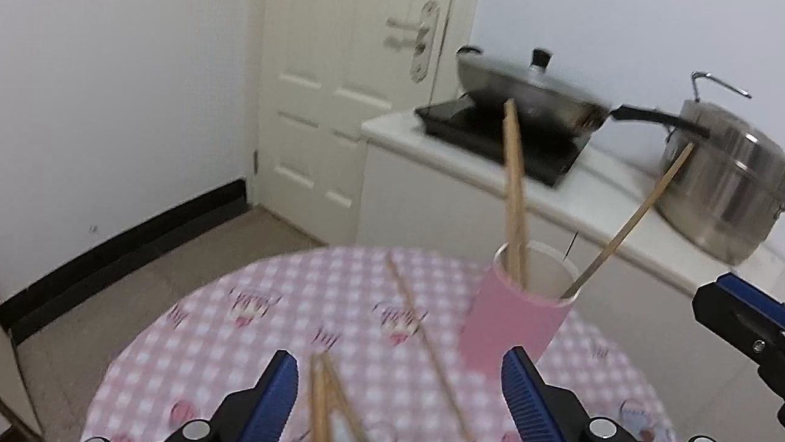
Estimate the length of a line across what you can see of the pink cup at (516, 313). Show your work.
Physical size ≈ 13.1 cm
Edges: (485, 374), (551, 248)
Size in pixels = √((551 − 485)² + (374 − 248)²) = 142 px
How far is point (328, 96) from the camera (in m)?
1.261
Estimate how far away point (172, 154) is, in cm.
133.7
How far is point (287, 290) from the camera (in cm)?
38.9
